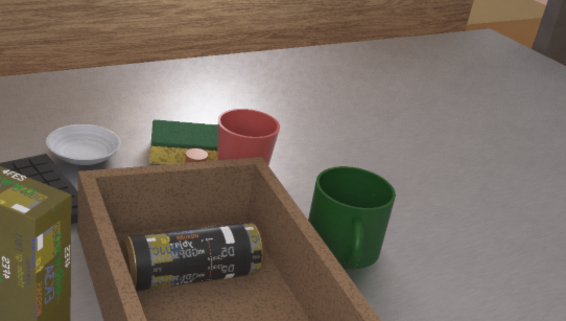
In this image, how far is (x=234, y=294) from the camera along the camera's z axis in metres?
0.722

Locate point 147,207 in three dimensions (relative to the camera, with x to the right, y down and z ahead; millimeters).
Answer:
(-142, 49, 776)

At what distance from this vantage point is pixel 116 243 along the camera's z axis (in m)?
0.646

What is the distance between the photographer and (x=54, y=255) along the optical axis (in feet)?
1.693

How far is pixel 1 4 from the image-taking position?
42.80 inches

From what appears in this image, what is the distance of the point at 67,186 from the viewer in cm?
81.4

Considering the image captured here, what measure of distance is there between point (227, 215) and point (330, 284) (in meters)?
0.200

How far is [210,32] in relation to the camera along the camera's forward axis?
1.311 meters

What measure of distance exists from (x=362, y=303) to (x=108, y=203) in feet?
0.942

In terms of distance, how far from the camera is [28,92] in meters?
1.031

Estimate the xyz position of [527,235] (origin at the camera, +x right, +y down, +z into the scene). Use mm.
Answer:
(293, 90, 903)

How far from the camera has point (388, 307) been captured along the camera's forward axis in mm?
745

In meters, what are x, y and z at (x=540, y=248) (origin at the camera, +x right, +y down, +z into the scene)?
(0.301, 0.103, 0.883)

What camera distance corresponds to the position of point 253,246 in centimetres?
72.0
